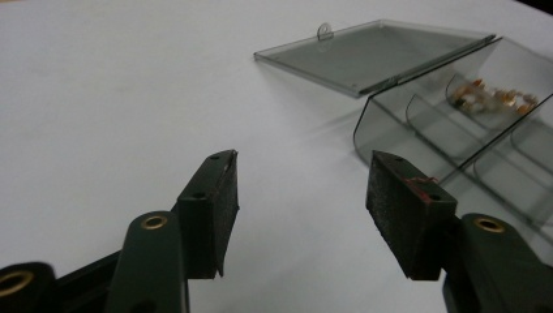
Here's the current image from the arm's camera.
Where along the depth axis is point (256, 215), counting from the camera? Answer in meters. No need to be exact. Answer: Roughly 0.16 m
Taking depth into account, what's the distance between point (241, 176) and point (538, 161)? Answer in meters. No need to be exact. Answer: Roughly 0.23 m
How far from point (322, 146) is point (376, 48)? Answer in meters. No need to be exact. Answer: Roughly 0.16 m
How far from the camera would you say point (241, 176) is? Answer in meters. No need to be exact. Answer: Roughly 0.18 m
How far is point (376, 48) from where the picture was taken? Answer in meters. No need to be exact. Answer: Roughly 0.29 m
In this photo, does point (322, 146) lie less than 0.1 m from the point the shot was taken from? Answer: Nope
